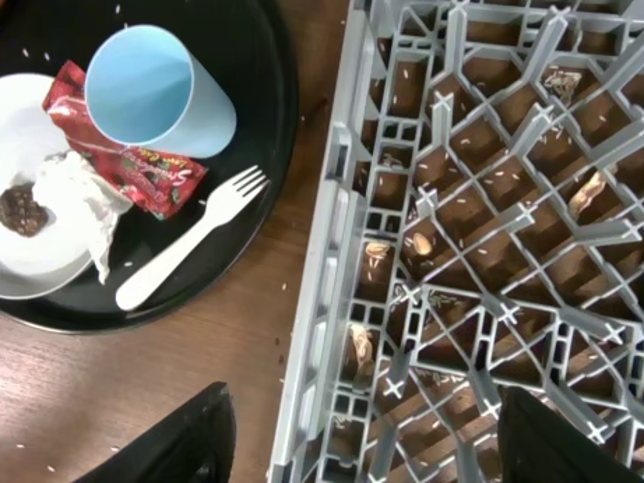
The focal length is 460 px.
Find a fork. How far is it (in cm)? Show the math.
Location: (238, 191)
Opposite edges: (118, 303), (259, 170)
Apparent size = sqrt((259 - 118)^2 + (303 - 170)^2) = 194 px
True size ≈ 15.9 cm
Depth = focal length * true size / apparent size = 460 * 15.9 / 194 = 37.7 cm
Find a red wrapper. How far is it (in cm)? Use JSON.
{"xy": [157, 177], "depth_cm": 35.7}
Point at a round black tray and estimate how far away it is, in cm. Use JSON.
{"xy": [57, 24], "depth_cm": 39.5}
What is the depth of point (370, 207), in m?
0.33
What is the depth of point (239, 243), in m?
0.35
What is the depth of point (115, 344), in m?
0.38
